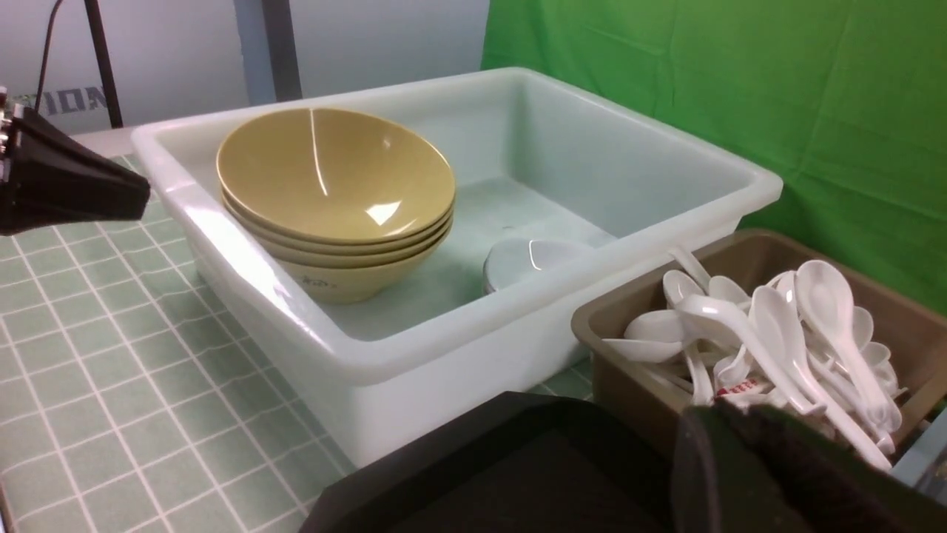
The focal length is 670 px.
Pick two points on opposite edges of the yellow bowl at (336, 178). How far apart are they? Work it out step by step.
True size ≈ 21.6 cm
Edge pixels: (219, 176), (453, 176)
Apparent size = 453 - 219 = 234 px
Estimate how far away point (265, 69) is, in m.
0.856
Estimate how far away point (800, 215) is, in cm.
69.8
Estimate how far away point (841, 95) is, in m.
0.635
